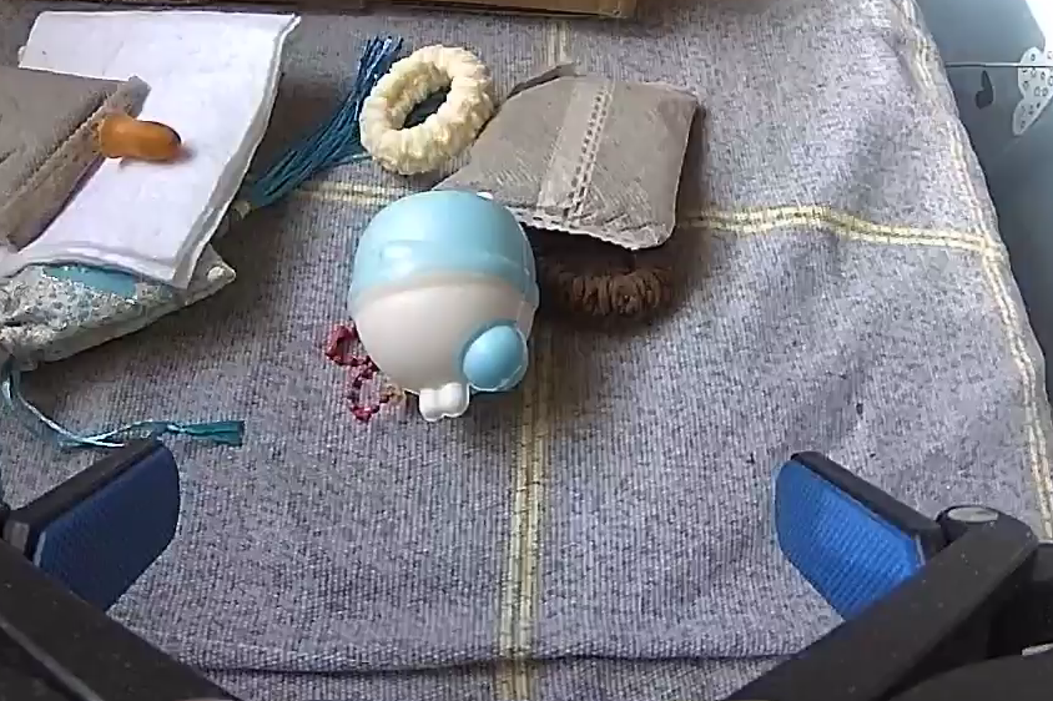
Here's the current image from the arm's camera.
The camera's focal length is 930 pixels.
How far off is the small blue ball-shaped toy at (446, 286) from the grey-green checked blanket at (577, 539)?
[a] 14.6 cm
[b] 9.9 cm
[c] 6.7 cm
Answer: c
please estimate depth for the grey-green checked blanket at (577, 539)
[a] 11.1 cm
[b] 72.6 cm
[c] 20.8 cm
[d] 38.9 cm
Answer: c
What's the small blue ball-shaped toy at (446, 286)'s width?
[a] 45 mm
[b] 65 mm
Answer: a
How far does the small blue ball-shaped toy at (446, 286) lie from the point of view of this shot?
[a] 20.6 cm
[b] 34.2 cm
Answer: a
